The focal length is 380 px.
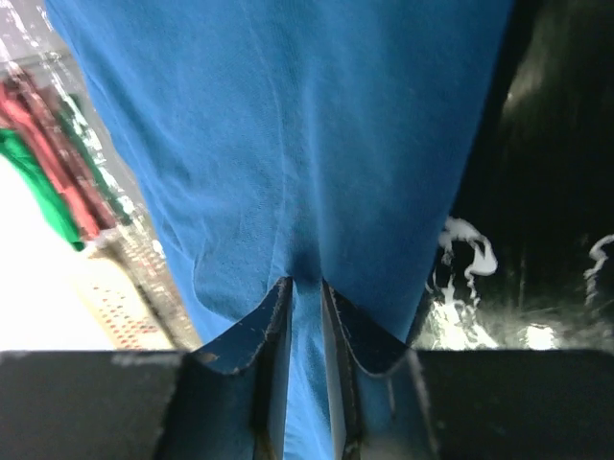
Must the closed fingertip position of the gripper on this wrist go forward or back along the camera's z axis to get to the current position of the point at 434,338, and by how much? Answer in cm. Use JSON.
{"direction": "back", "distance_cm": 2.3}

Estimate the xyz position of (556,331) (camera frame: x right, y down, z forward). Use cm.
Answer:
(6.0, 2.4, 9.0)

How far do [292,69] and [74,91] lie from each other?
0.261m

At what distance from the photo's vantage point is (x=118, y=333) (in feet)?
2.076

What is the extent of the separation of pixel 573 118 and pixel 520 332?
5.8 centimetres

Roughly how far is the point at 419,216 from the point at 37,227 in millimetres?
886

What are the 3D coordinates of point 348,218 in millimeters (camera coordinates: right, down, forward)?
(11, -5, 110)

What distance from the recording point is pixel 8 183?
72.4cm

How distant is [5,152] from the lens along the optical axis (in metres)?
0.489

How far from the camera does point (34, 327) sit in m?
0.775

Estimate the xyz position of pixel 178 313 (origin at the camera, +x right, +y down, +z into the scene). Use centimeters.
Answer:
(-17.4, 10.5, 49.4)

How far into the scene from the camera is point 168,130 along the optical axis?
16.9cm

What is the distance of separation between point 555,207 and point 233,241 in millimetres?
125

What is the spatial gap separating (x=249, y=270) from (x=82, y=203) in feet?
1.608

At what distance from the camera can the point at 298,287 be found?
0.146 metres

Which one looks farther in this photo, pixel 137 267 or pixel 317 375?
pixel 137 267

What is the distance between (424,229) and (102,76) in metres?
0.183

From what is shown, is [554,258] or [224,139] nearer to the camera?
[554,258]

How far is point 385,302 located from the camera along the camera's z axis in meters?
0.119

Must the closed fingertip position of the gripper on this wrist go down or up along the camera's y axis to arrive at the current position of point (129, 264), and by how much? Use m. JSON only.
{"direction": "down", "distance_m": 0.029}

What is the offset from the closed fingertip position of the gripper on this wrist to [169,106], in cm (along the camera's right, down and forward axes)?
(-5.8, -7.3, 0.8)

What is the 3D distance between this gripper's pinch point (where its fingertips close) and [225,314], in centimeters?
6.2

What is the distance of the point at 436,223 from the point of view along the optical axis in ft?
0.313

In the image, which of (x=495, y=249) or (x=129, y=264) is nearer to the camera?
(x=495, y=249)

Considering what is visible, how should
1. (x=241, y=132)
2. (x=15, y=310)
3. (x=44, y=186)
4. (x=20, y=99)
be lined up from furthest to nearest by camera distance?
(x=15, y=310) > (x=44, y=186) > (x=20, y=99) > (x=241, y=132)

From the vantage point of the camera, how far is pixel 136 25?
0.144 m

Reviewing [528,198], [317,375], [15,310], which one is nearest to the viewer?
[528,198]
